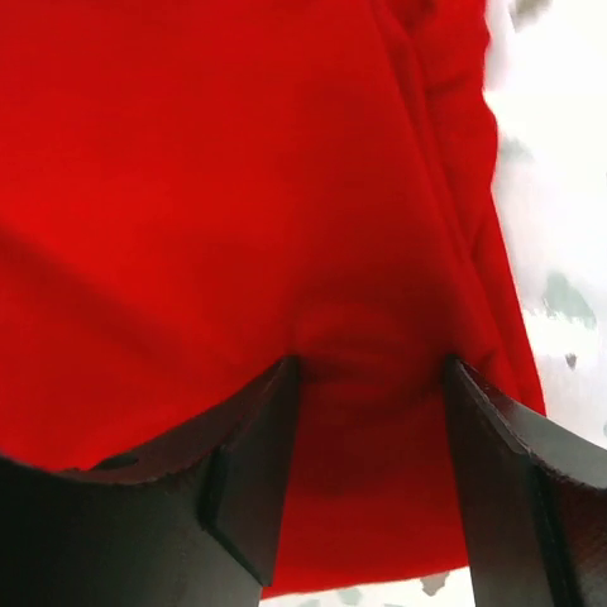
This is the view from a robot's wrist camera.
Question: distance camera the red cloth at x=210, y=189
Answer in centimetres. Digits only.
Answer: 13.5

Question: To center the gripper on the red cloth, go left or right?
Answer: left

